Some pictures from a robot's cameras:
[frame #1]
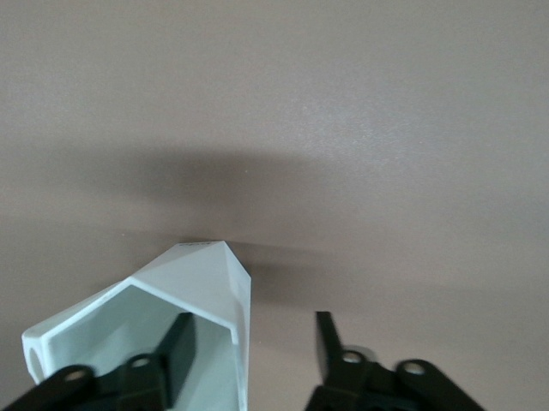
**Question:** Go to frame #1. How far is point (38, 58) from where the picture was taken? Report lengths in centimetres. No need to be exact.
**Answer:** 20 centimeters

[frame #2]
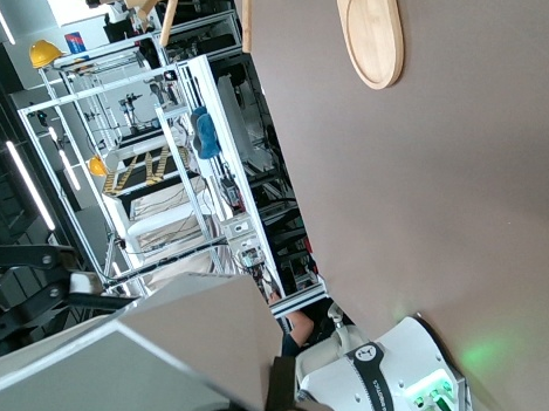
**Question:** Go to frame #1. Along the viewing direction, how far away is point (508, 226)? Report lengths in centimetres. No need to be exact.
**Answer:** 21 centimeters

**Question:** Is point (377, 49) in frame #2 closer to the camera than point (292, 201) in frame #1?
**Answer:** no

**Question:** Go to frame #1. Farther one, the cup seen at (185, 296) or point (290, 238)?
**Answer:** point (290, 238)

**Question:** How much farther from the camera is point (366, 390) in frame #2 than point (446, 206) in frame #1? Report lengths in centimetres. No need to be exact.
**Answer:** 51 centimeters

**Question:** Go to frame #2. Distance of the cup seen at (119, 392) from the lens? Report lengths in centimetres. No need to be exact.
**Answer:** 14 centimeters

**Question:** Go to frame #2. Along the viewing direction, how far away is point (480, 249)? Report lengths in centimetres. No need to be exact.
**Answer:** 54 centimeters

